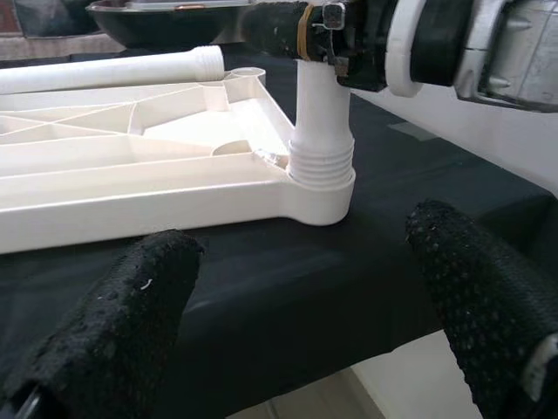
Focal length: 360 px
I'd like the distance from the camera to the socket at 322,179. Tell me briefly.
Roughly 234 mm.
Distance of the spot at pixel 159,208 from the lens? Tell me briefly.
About 229 mm.
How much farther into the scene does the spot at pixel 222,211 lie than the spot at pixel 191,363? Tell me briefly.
About 40 mm.
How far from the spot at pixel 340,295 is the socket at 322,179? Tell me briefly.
Around 76 mm.
